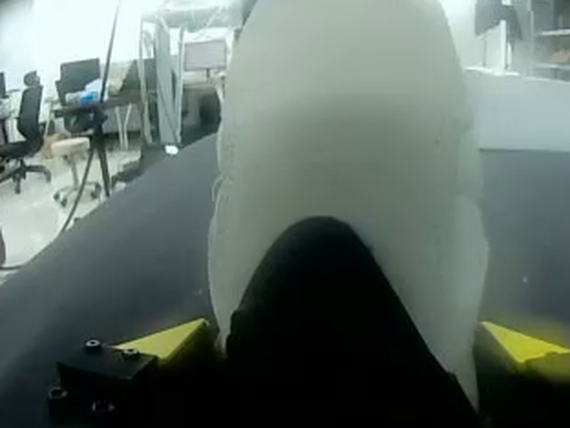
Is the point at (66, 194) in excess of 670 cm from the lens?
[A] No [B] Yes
[A] No
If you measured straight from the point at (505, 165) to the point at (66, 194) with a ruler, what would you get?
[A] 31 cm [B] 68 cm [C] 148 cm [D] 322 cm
[D] 322 cm
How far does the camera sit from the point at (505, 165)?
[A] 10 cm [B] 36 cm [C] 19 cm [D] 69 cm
[B] 36 cm
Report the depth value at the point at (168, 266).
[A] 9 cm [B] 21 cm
[B] 21 cm
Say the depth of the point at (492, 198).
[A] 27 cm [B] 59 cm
[A] 27 cm
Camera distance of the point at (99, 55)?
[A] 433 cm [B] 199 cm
[A] 433 cm
